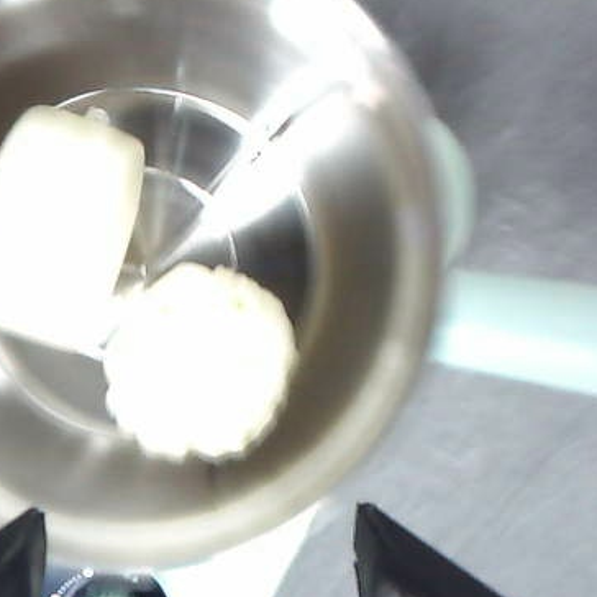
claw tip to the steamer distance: 7 cm
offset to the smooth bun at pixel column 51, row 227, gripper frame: Left: 4 cm / up: 3 cm / forward: 8 cm
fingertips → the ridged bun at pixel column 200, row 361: 8 cm
